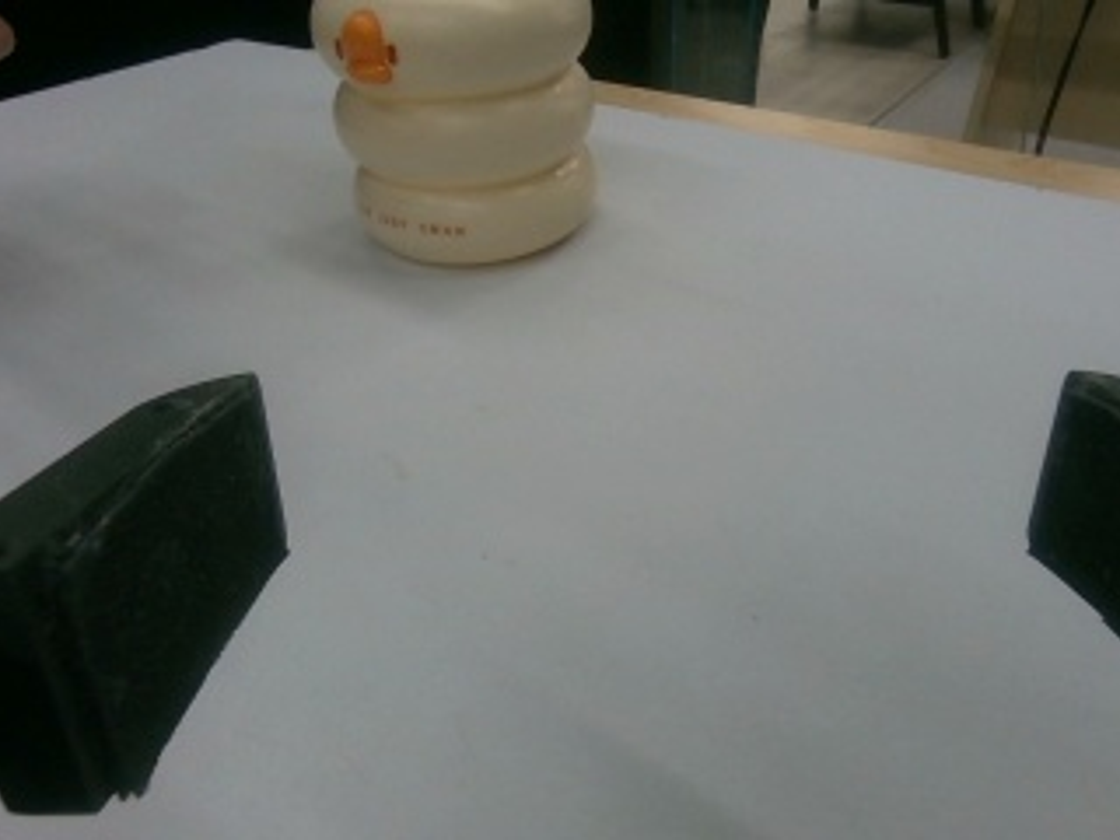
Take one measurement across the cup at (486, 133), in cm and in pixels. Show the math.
Real size: about 9.2 cm
Edges: (341, 133), (586, 133)
Apparent size = 586 - 341 = 245 px
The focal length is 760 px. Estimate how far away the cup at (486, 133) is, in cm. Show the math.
Distance from the camera = focal length * real size / apparent size = 760 * 9.2 / 245 = 28.5 cm
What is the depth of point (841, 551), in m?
0.189
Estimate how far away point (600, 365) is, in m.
0.254
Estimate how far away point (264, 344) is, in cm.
27.0
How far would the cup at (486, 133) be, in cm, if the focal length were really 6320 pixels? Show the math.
Distance from the camera = focal length * real size / apparent size = 6320 * 9.2 / 245 = 237.3 cm
